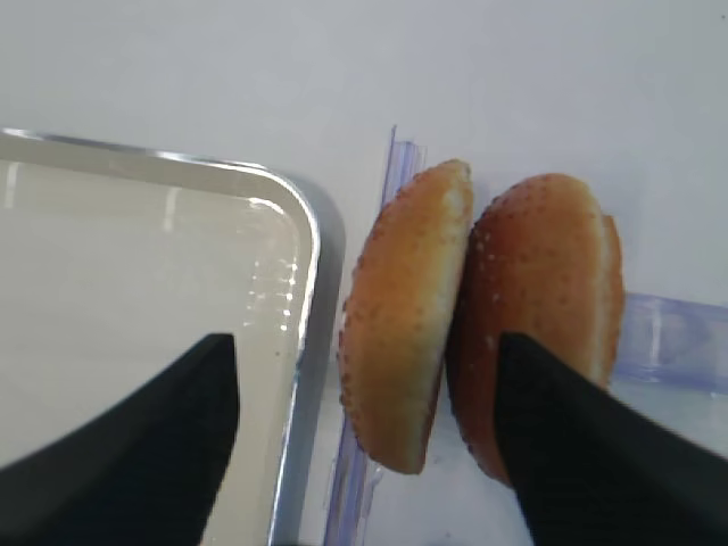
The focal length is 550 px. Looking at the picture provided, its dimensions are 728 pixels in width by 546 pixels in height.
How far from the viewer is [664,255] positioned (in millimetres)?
224

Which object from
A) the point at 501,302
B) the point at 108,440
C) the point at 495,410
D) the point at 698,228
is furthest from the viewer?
the point at 698,228

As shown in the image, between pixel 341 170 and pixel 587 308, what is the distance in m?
0.128

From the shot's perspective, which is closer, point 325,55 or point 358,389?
point 358,389

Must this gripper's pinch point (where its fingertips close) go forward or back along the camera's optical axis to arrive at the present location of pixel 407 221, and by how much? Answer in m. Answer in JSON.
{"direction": "forward", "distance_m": 0.018}

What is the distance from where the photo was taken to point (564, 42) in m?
0.230

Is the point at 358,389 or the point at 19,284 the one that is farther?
the point at 19,284

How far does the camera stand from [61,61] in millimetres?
236

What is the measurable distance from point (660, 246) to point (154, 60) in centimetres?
22.2

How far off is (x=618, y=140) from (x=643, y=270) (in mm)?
53

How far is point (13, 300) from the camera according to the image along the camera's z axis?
231 mm

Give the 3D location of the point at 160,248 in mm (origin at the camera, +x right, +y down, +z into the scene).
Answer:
(-85, -3, 230)

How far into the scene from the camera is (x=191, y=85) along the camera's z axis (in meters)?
0.235

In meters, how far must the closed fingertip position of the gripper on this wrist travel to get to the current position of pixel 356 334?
0.017

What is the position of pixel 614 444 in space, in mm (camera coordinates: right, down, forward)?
(33, 25, 75)

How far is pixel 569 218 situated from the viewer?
14.1 centimetres

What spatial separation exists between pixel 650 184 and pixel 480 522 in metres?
0.152

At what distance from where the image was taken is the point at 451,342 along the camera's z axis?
0.162 metres

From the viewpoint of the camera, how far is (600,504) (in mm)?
73

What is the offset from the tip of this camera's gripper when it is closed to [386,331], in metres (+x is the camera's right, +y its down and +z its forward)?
(0.005, -0.007, 0.008)

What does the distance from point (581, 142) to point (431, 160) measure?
2.41 inches

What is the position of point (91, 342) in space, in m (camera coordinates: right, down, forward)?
(-0.113, 0.036, 0.230)

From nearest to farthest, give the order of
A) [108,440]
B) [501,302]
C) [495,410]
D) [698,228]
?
[108,440] → [495,410] → [501,302] → [698,228]

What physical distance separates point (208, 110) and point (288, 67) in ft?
0.125

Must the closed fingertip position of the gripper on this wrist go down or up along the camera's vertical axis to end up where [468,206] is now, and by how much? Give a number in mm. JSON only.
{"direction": "up", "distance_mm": 38}

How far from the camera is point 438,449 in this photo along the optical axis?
8.91 inches

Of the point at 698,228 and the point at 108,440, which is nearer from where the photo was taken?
the point at 108,440
